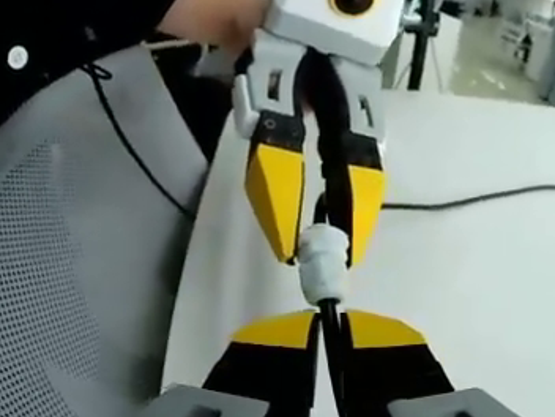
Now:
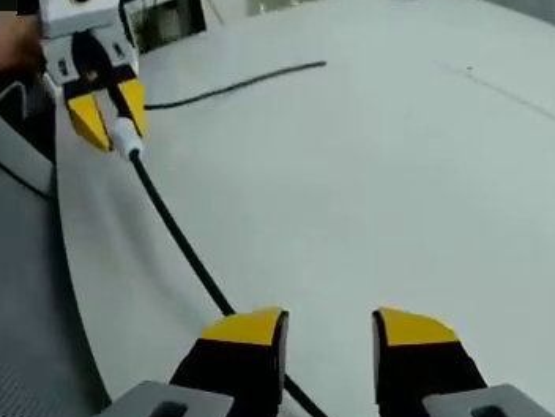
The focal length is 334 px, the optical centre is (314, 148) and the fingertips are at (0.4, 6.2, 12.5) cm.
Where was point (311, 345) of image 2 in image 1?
out of view
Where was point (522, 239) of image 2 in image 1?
out of view
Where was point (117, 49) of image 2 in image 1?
[364, 107]
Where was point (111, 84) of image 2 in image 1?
[335, 157]
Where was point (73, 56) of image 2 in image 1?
[295, 79]
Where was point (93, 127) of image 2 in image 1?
[280, 210]
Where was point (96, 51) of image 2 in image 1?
[333, 92]
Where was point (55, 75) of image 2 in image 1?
[257, 88]
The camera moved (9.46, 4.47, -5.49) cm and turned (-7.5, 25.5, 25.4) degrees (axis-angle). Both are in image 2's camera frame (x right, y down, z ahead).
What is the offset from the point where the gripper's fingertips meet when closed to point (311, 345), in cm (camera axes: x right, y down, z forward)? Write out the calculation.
Match in image 1: out of view, so can't triangulate
Depth by eye ≈ 19.3 cm
Right of the camera ≈ -0.2 cm
Down from the camera ≈ 13.0 cm
From the fingertips = (right, down, depth) - fingertips = (-0.2, 13.0, 19.3) - (0.4, 6.2, 12.5) = (-0.6, 6.8, 6.8) cm
Between the fingers? no
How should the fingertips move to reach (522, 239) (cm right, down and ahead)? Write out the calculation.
Match in image 1: out of view, so can't triangulate
Depth by eye ≈ 24.3 cm
Right of the camera ≈ 18.1 cm
Down from the camera ≈ 7.9 cm
From the fingertips = (right, down, depth) - fingertips = (18.1, 7.9, 24.3) - (0.4, 6.2, 12.5) = (17.7, 1.7, 11.8) cm
Between the fingers? no
